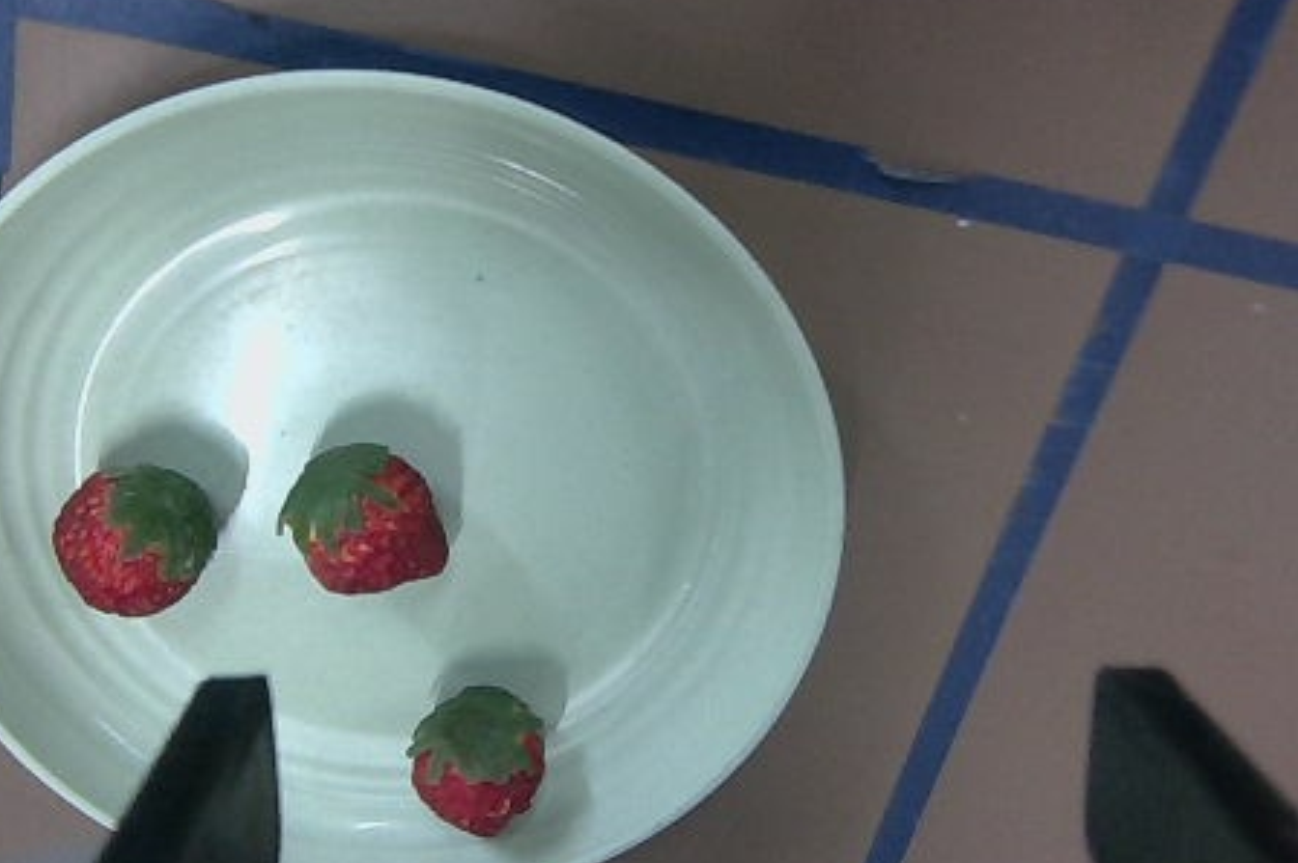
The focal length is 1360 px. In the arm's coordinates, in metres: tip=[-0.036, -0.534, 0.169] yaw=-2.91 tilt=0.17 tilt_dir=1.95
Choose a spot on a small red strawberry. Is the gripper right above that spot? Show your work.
Small red strawberry: pixel (363, 519)
Spot straight below the gripper: (635, 323)
Offset right in the picture ≈ -0.056 m
Offset up in the picture ≈ -0.034 m
Picture right, in the arm's axes = (cos(yaw), sin(yaw)) = (cos(-2.91), sin(-2.91)) = (-0.973, -0.230)
Picture up, in the arm's axes = (-sin(yaw), cos(yaw)) = (0.230, -0.973)
Move = offset right × picture right + offset up × picture up = -0.056 × (-0.973, -0.230) + (-0.034) × (0.230, -0.973) = (0.047, 0.046) m
Goal = tip + move = (-0.036, -0.534) + (0.047, 0.046) = (0.011, -0.488) m
Length of the move = √(0.047² + 0.046²) = 0.066 m
Lined up (within 0.02 m)? 0.066 ≥ 0.02, so no
